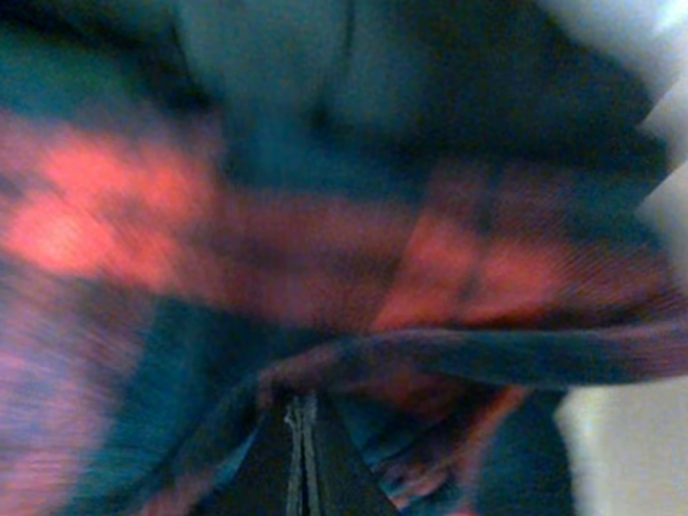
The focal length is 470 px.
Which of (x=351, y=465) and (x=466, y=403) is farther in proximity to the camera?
(x=466, y=403)

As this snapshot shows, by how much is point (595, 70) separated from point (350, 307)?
3.54 inches

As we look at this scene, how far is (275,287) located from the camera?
0.372ft

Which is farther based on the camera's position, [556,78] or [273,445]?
[556,78]

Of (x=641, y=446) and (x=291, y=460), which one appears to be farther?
(x=641, y=446)

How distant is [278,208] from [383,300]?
0.035 meters

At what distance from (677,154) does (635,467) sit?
3.31 inches

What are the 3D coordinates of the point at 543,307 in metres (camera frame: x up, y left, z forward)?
(-0.013, -0.050, 0.122)

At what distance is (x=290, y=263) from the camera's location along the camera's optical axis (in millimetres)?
114

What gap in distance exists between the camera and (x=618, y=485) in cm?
13.0

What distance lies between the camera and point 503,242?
0.399 feet

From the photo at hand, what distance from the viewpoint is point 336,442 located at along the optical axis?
0.230ft

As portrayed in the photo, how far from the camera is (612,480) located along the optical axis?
0.429ft

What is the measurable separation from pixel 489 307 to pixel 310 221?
0.050 meters

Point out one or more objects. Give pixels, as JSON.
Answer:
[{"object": "red-and-navy plaid garment", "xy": [135, 215]}]

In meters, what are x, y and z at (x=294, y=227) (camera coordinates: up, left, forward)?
(0.008, 0.013, 0.115)

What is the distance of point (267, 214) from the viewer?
11.5 centimetres

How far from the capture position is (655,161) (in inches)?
5.17
